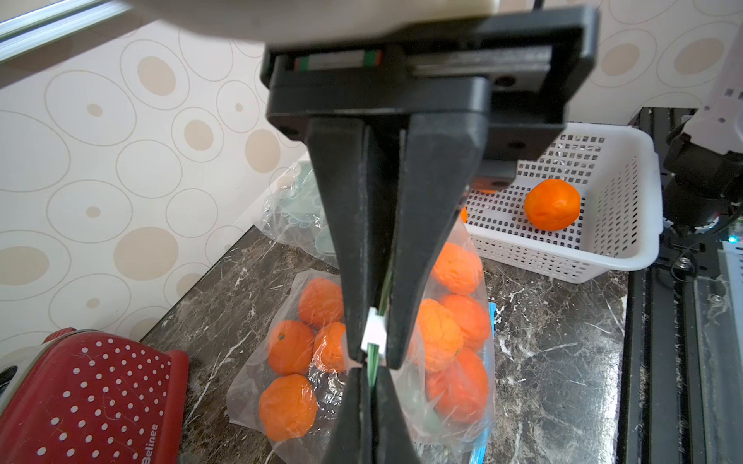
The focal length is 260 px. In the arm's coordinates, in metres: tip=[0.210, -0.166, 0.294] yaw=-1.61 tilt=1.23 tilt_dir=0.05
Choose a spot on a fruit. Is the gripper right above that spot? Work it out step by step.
Fruit: pixel (290, 339)
Where the gripper would land: (434, 452)
Gap right in the picture ≈ -0.174 m
Gap up in the picture ≈ 0.116 m
Picture right, in the arm's axes = (cos(yaw), sin(yaw)) = (cos(-1.61), sin(-1.61)) = (-0.039, -0.999)
Picture up, in the arm's axes = (-sin(yaw), cos(yaw)) = (0.999, -0.039)
Move = gap right × picture right + gap up × picture up = -0.174 × (-0.039, -0.999) + 0.116 × (0.999, -0.039) = (0.123, 0.169) m
Target = tip + move = (0.210, -0.166) + (0.123, 0.169) = (0.333, 0.003) m
Length of the move = √(0.123² + 0.169²) = 0.209 m
Lined up (within 0.02 m)? 0.209 ≥ 0.02, so no
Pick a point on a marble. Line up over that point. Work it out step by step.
Marble: pixel (558, 321)
Where the gripper would land: (434, 452)
Gap right in the picture ≈ 0.189 m
Gap up in the picture ≈ 0.127 m
Picture right, in the arm's axes = (cos(yaw), sin(yaw)) = (cos(-1.61), sin(-1.61)) = (-0.039, -0.999)
Picture up, in the arm's axes = (-sin(yaw), cos(yaw)) = (0.999, -0.039)
Move = gap right × picture right + gap up × picture up = 0.189 × (-0.039, -0.999) + 0.127 × (0.999, -0.039) = (0.120, -0.194) m
Target = tip + move = (0.210, -0.166) + (0.120, -0.194) = (0.330, -0.360) m
Length of the move = √(0.120² + (-0.194)²) = 0.228 m
Already lined up (within 0.02 m)? 0.228 ≥ 0.02, so no
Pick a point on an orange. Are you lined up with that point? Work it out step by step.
Orange: pixel (287, 405)
Where the gripper would land: (434, 452)
Gap right in the picture ≈ -0.166 m
Gap up in the picture ≈ 0.043 m
Picture right, in the arm's axes = (cos(yaw), sin(yaw)) = (cos(-1.61), sin(-1.61)) = (-0.039, -0.999)
Picture up, in the arm's axes = (-sin(yaw), cos(yaw)) = (0.999, -0.039)
Move = gap right × picture right + gap up × picture up = -0.166 × (-0.039, -0.999) + 0.043 × (0.999, -0.039) = (0.049, 0.164) m
Target = tip + move = (0.210, -0.166) + (0.049, 0.164) = (0.259, -0.002) m
Length of the move = √(0.049² + 0.164²) = 0.171 m
Lined up (within 0.02 m)? 0.171 ≥ 0.02, so no
